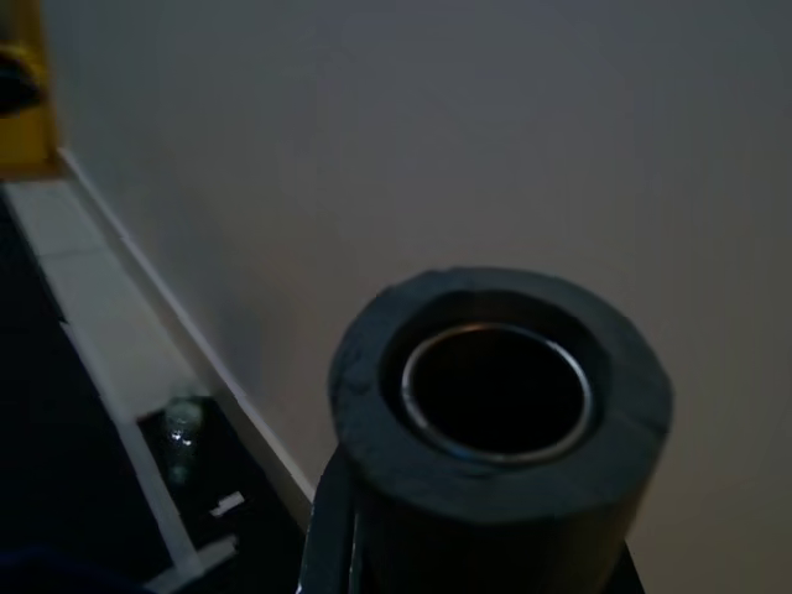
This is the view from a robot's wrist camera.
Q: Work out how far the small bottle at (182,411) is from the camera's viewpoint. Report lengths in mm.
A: 869
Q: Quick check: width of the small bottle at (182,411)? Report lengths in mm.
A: 54
